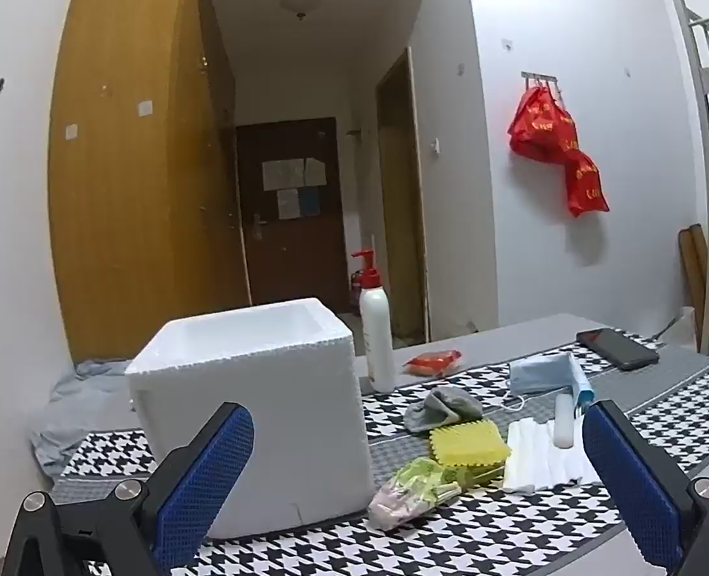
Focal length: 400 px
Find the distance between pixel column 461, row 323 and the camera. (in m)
Approximately 1.947 metres.
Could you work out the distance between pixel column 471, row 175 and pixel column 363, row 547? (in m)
Approximately 1.633 metres.
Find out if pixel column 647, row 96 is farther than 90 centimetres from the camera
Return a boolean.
True
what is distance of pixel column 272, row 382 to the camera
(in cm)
Approximately 27.6 centimetres.
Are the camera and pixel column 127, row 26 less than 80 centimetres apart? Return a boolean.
False
